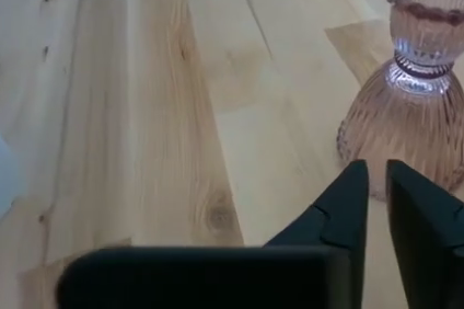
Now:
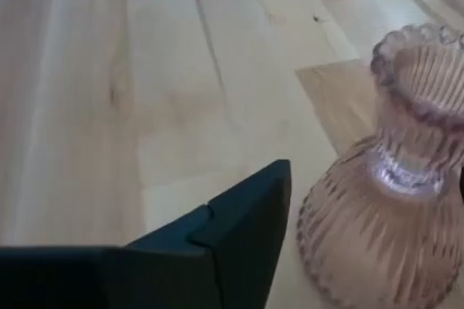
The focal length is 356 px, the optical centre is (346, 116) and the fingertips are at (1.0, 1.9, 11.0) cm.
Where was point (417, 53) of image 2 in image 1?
out of view
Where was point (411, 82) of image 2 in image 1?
out of view
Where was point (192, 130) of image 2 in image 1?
[246, 76]
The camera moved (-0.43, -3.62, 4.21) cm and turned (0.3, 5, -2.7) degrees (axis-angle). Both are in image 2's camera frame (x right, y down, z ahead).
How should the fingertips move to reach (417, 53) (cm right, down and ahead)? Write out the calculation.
Match in image 1: out of view, so can't triangulate
Depth ≈ 10.1 cm
Right of the camera = (x - centre x) * depth / focal length = (417 - 346) * 10.1 / 356 = 2.0 cm
Down from the camera = (y - centre y) * depth / focal length = (53 - 116) * 10.1 / 356 = -1.8 cm
Offset = (right, down, depth) - fingertips = (2.0, -1.8, 10.1) - (1.0, 1.9, 11.0) = (1.0, -3.7, -0.9) cm
Between the fingers? no
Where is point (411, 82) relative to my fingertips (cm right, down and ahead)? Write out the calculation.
Match in image 1: out of view, so can't triangulate
Depth ≈ 10.4 cm
Right of the camera = (x - centre x) * depth / focal length = (411 - 346) * 10.4 / 356 = 1.9 cm
Down from the camera = (y - centre y) * depth / focal length = (82 - 116) * 10.4 / 356 = -1.0 cm
Offset = (right, down, depth) - fingertips = (1.9, -1.0, 10.4) - (1.0, 1.9, 11.0) = (0.9, -2.9, -0.6) cm
Between the fingers? no
